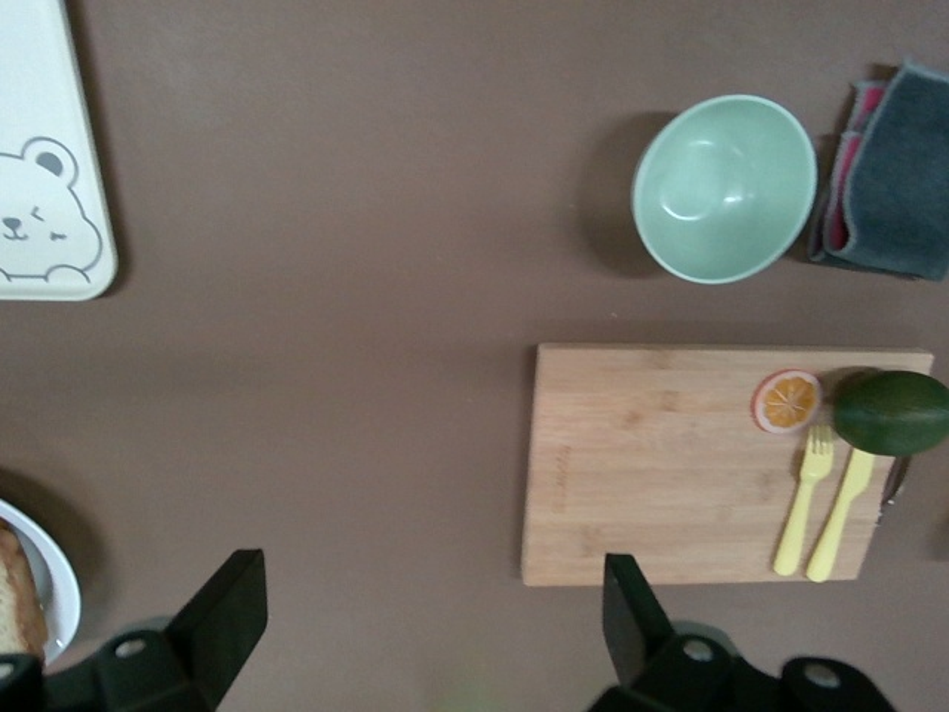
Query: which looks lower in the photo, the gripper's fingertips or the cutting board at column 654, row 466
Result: the gripper's fingertips
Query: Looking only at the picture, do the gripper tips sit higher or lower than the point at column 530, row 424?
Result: lower
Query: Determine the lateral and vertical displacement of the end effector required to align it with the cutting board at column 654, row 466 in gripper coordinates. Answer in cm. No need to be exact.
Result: right 17; down 7
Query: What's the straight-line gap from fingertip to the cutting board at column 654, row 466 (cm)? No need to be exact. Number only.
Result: 37
